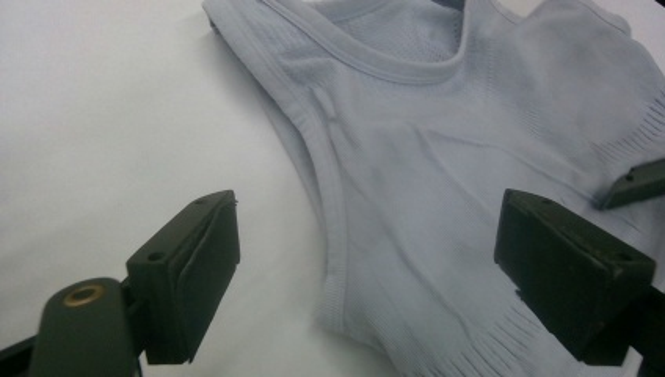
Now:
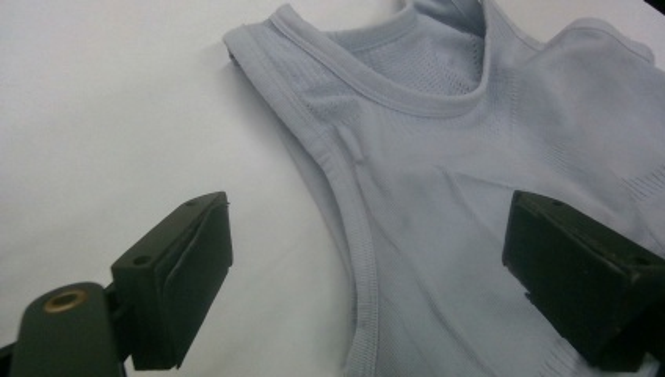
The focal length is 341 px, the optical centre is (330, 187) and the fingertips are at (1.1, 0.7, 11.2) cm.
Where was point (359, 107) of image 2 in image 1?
[335, 69]
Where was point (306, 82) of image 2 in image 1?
[282, 45]
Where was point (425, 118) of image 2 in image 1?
[402, 85]
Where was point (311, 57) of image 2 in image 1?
[287, 21]
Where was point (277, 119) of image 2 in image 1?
[254, 81]
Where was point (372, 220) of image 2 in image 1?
[343, 172]
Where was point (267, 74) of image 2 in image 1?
[244, 37]
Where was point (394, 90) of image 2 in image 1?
[370, 55]
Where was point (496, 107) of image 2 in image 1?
[473, 76]
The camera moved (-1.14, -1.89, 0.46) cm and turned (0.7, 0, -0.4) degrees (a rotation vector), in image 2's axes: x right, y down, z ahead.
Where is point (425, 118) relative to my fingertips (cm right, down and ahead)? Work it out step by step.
Match in image 1: (402, 85)
Lens distortion: small
Corrected for the turn = (402, 85) rotated by (-0.7, 0, 0.4) degrees = (402, 90)
Parallax in y = 90 - 118 = -28 px
Pixels from centre = 90 - 187 = -97 px
Depth = (focal length * move down - pixels from centre * move ahead) / parallax = (341 * (-1.89) - (-97) * 0.46) / (-28) = (-644.49 - (-44.62)) / (-28) = -599.87 / (-28) = 21.4 cm
Right of the camera = (x - centre x) * depth / focal length = (425 - 330) * 21.4 / 341 = 6.0 cm
Down from the camera = (y - centre y) * depth / focal length = (118 - 187) * 21.4 / 341 = -4.3 cm
From the fingertips = (right, down, depth) - fingertips = (6.0, -4.3, 21.4) - (1.1, 0.7, 11.2) = (4.9, -5.0, 10.2) cm
Between the fingers? no
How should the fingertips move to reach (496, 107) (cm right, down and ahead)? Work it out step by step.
Match in image 1: (473, 76)
Lens distortion: small
Corrected for the turn = (473, 76) rotated by (-0.7, 0, 0.4) degrees = (473, 82)
Parallax in y = 82 - 107 = -25 px
Pixels from centre = 82 - 187 = -105 px
Depth = (focal length * move down - pixels from centre * move ahead) / parallax = (341 * (-1.89) - (-105) * 0.46) / (-25) = (-644.49 - (-48.3)) / (-25) = -596.19 / (-25) = 23.8 cm
Right of the camera = (x - centre x) * depth / focal length = (496 - 330) * 23.8 / 341 = 11.6 cm
Down from the camera = (y - centre y) * depth / focal length = (107 - 187) * 23.8 / 341 = -5.6 cm
From the fingertips = (right, down, depth) - fingertips = (11.6, -5.6, 23.8) - (1.1, 0.7, 11.2) = (10.5, -6.3, 12.6) cm
Between the fingers? no
